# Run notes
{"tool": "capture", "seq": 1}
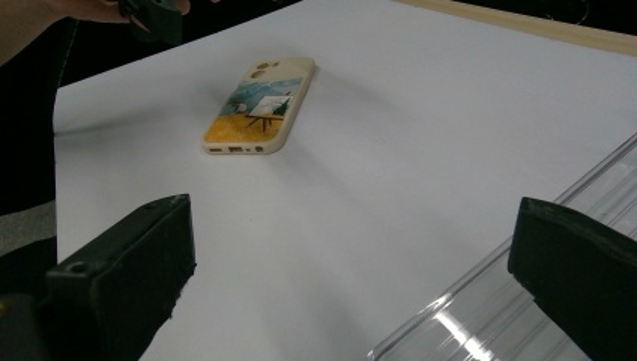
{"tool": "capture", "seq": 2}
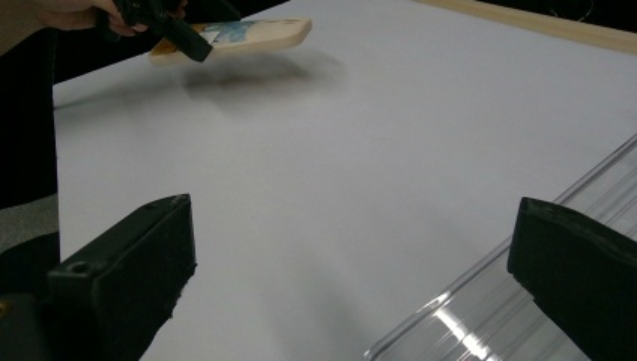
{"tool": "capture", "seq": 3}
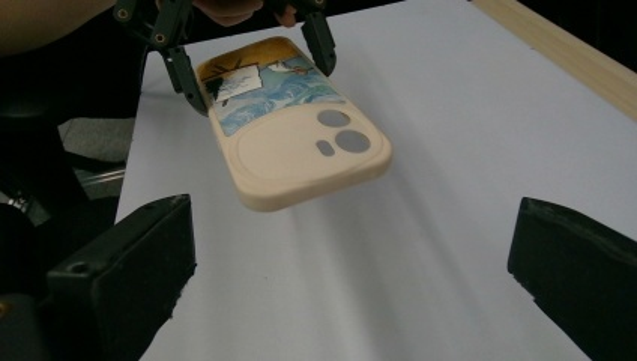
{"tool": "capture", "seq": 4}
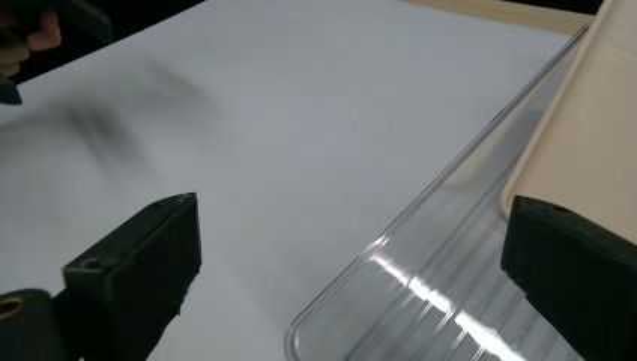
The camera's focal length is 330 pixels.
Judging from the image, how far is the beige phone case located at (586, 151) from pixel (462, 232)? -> 88 millimetres
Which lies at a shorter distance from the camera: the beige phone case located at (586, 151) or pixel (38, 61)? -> the beige phone case located at (586, 151)
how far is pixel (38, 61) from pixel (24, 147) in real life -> 203 millimetres
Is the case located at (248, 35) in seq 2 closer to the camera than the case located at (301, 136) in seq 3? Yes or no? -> no
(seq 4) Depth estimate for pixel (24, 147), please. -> 360 millimetres
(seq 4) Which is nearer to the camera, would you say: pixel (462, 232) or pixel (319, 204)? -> pixel (462, 232)
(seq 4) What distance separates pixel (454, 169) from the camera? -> 226 millimetres
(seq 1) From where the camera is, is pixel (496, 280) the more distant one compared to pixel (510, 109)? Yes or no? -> no
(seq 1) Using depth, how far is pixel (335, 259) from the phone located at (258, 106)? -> 188 millimetres
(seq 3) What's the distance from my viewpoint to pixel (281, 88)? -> 198 millimetres
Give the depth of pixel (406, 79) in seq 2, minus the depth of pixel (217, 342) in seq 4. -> 137 millimetres
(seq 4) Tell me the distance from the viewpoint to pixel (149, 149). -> 313 millimetres
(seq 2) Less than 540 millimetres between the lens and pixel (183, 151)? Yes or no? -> yes
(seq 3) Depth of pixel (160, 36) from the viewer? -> 187 millimetres
